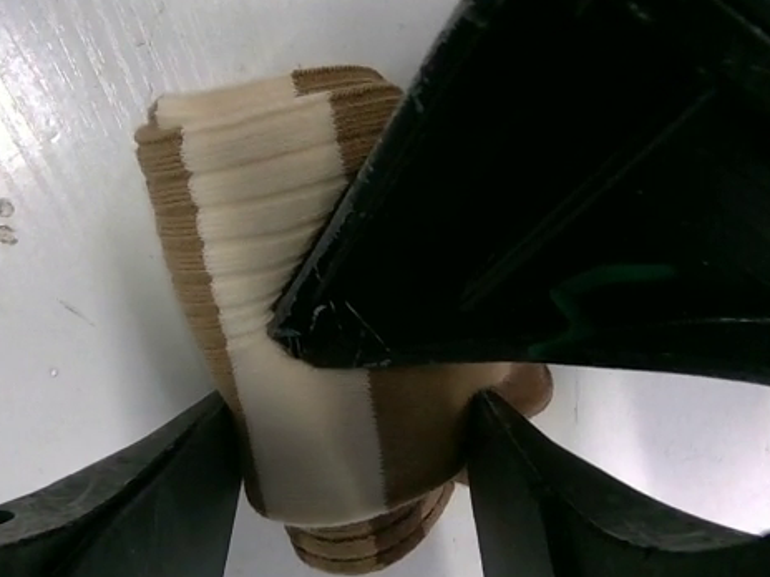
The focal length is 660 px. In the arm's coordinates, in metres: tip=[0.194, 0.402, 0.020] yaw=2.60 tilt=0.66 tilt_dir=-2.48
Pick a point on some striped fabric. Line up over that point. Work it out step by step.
Striped fabric: at (350, 453)
Going straight down, the gripper lands at: (353, 399)
Gap right in the picture ≈ -0.006 m
Gap up in the picture ≈ 0.001 m
Picture right, in the arm's axes = (cos(yaw), sin(yaw)) = (cos(2.60), sin(2.60)) = (-0.857, 0.516)
Picture up, in the arm's axes = (-sin(yaw), cos(yaw)) = (-0.516, -0.857)
Move = gap right × picture right + gap up × picture up = -0.006 × (-0.857, 0.516) + 0.001 × (-0.516, -0.857) = (0.005, -0.004) m
Goal = tip + move = (0.194, 0.402) + (0.005, -0.004) = (0.199, 0.398) m
Length of the move = √(0.005² + (-0.004)²) = 0.006 m
Already lined up (within 0.02 m)? 0.006 < 0.02, so yes
